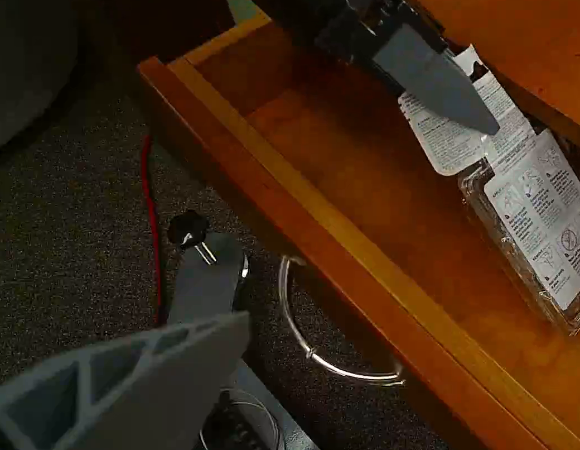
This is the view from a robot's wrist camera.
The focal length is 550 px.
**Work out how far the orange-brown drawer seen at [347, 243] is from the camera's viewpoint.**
0.297 meters

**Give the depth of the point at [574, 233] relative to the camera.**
0.290 meters

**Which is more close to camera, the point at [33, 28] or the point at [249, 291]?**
The point at [249, 291]

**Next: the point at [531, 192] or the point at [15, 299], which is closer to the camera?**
The point at [531, 192]

